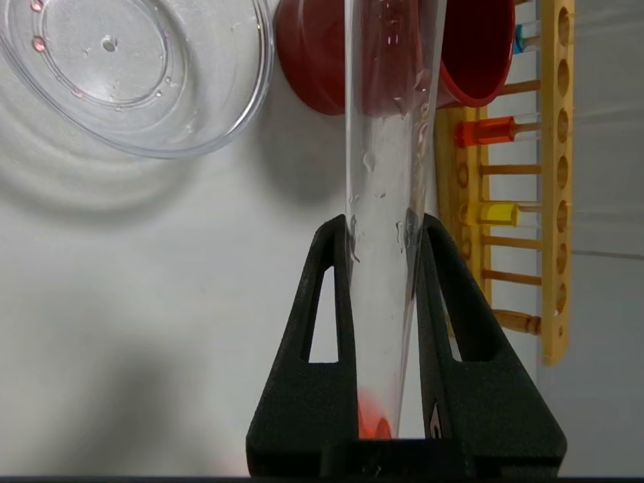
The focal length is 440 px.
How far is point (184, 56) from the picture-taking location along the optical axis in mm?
185

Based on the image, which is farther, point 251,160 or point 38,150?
point 251,160

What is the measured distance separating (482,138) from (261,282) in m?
0.193

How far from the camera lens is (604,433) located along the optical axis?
0.491 metres

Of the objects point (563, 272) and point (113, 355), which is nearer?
point (113, 355)

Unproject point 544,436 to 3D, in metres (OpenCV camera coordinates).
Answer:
(0.051, 0.045, 0.097)

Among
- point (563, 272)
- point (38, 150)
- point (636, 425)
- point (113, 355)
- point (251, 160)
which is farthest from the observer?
point (636, 425)

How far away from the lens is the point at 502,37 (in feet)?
0.665

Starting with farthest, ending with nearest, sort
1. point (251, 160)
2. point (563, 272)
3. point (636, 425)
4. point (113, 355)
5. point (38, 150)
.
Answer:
point (636, 425) > point (563, 272) > point (251, 160) > point (113, 355) > point (38, 150)

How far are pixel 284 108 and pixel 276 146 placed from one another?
20 mm

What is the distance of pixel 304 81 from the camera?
214mm

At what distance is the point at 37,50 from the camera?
0.491 feet

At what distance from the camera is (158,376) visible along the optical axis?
0.188 metres

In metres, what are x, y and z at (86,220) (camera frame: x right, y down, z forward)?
(-0.086, -0.008, 0.164)

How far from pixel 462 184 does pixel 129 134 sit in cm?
24.7

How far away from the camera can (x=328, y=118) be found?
248 millimetres

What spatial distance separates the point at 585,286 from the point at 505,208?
0.239 m

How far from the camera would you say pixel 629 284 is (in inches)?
17.29

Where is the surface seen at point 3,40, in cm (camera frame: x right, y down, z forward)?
(-10.0, -6.3, 14.2)

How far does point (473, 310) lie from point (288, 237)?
0.398 feet

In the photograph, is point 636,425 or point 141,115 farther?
point 636,425

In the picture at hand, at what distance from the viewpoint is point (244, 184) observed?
0.698ft
